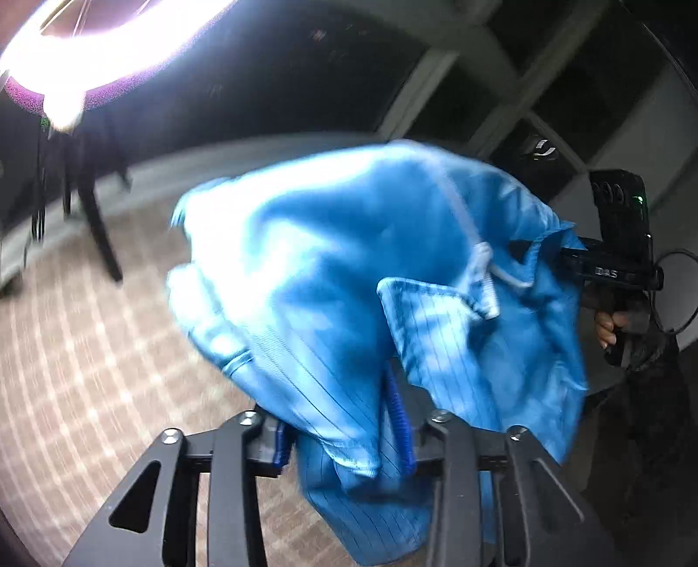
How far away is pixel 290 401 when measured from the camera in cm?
8.0

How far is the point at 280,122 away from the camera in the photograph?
405mm

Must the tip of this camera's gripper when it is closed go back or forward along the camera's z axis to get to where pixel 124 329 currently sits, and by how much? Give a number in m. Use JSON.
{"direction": "forward", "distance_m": 0.055}

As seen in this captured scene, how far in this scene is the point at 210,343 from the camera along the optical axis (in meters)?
0.086

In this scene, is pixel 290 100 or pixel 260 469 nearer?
pixel 260 469

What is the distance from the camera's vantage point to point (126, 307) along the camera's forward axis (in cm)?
19.5

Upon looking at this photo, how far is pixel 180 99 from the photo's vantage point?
9.52 inches

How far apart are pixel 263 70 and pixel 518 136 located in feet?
3.558

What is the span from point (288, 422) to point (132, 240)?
28.1 centimetres

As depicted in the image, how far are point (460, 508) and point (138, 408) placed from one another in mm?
240

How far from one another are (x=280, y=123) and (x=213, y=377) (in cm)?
42.7

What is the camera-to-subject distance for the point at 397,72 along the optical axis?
0.437 metres

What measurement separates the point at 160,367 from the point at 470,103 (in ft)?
3.500

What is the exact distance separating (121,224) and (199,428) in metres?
0.243

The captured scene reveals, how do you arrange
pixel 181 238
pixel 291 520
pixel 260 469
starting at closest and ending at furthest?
pixel 260 469
pixel 291 520
pixel 181 238

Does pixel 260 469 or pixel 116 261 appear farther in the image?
pixel 116 261

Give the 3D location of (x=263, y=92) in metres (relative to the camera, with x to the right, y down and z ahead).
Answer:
(-0.131, -0.318, 0.326)

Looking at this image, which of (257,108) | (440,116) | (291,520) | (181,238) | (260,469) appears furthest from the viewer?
(440,116)

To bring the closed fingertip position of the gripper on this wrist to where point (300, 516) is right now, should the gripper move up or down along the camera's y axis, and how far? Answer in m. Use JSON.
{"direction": "down", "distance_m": 0.158}

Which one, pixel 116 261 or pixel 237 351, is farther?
pixel 116 261

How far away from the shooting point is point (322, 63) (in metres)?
0.334

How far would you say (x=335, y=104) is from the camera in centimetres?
44.3

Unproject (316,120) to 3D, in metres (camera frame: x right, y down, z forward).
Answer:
(-0.059, -0.342, 0.453)

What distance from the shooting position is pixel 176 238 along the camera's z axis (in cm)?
25.1

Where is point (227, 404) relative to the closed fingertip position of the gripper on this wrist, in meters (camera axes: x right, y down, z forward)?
(-0.101, 0.061, 0.070)

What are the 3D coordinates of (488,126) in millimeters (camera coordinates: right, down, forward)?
(611, -714, 875)

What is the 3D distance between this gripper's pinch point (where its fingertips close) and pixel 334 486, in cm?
6.1
